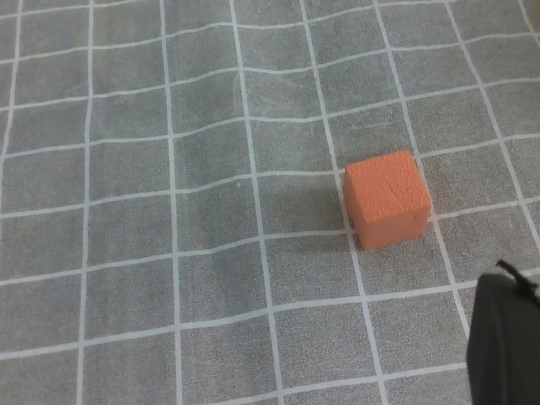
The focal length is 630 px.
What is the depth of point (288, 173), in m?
0.357
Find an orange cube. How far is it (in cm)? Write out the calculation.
Location: (383, 188)
Edge pixels: (375, 157), (399, 241)
Span in the image = sqrt((399 - 375)^2 + (241 - 157)^2) = 87 px
Actual span ≈ 4.7 cm
Depth = focal length * actual span / span in the image = 630 * 4.7 / 87 = 34.0 cm
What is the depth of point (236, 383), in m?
0.302
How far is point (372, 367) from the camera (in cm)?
30.1
